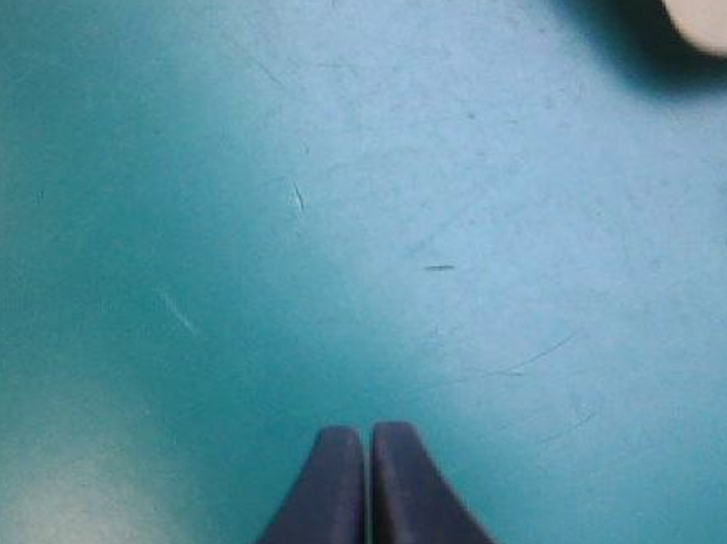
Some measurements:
**Question:** How far from the camera would you say pixel (190, 406) is? Reply in plain English.
**Answer:** Approximately 26.0 centimeters.

**Question:** How far into the scene is pixel (481, 281), counting from the camera? Reply in plain English.
**Answer:** 26.1 centimeters, roughly.

**Question:** What's the depth of pixel (454, 350) in this frame? Reply in plain English.
**Answer:** The depth is 25.9 centimeters.

**Question:** Distance between pixel (561, 70) and pixel (87, 415) please
Reply in plain English.
**Answer:** The distance is about 18.8 centimeters.

**Question:** I need the actual distance from pixel (454, 350) to pixel (190, 406), not the on-screen one. Reply in plain English.
**Answer:** Around 8.5 centimeters, point to point.

